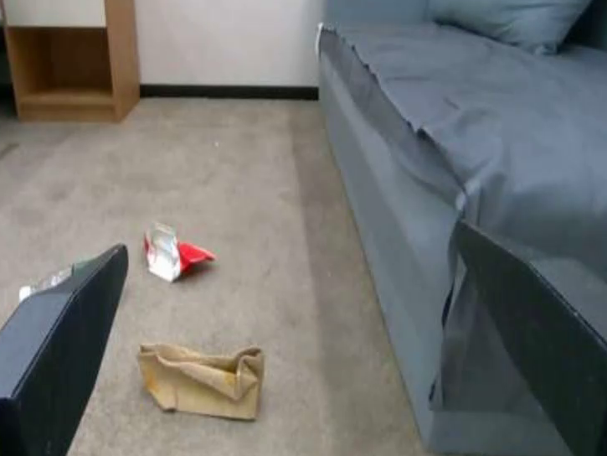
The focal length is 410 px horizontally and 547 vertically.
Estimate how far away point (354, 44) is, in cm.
97.9
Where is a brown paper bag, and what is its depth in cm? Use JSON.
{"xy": [203, 379], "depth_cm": 57.3}
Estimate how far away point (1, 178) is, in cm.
119.1
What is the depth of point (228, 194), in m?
1.14
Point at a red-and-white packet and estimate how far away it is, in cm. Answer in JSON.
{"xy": [172, 252], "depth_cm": 82.7}
